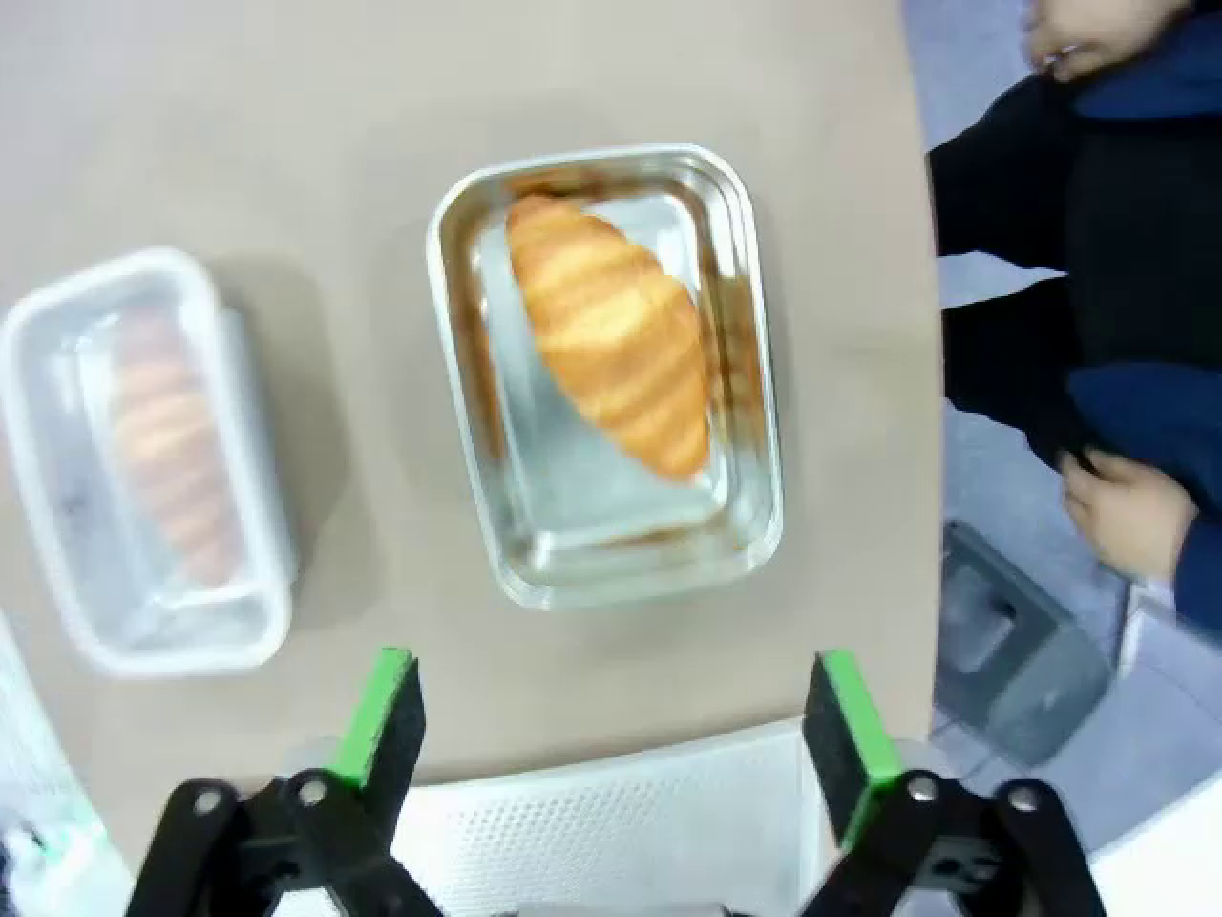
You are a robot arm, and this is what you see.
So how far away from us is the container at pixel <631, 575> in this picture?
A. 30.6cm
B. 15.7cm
A

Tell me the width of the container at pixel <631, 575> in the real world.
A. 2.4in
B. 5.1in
B

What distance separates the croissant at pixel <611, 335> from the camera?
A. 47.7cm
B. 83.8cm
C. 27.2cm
C

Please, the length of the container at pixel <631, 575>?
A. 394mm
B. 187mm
B

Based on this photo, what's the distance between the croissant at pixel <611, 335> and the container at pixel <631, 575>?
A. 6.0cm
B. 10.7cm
B

